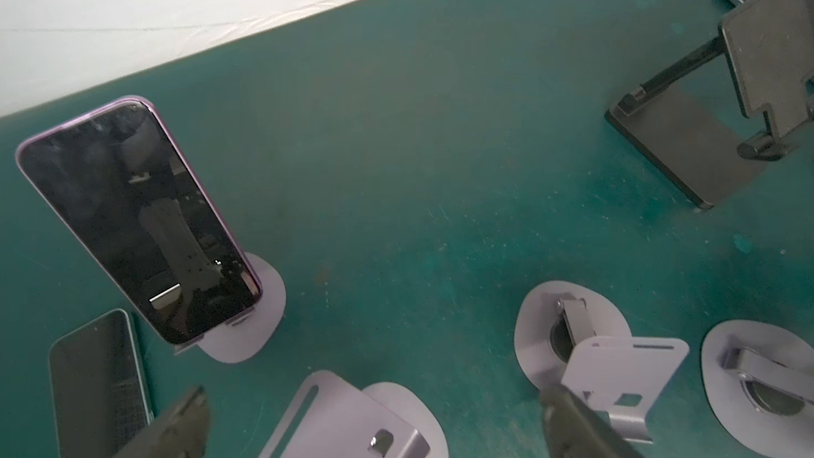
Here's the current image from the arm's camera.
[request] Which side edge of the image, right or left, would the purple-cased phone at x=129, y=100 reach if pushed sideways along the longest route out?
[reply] Right.
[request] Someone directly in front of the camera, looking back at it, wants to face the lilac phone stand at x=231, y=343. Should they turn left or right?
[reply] Right.
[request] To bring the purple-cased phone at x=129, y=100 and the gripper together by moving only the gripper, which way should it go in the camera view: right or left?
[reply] Left.
